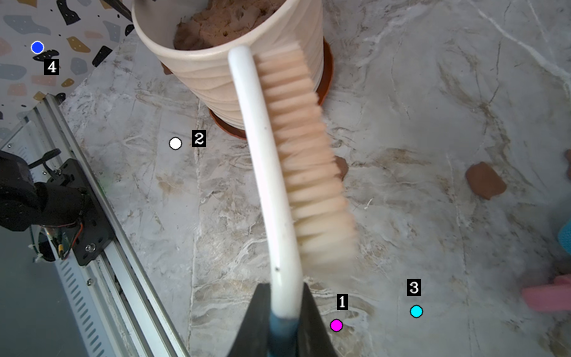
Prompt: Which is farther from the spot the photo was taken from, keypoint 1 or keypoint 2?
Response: Keypoint 2

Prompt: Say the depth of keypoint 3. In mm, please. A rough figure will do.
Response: Approximately 249 millimeters

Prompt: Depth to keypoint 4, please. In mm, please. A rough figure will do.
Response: Approximately 435 millimeters

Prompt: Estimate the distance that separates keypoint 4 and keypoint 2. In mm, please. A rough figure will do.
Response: Approximately 389 millimeters

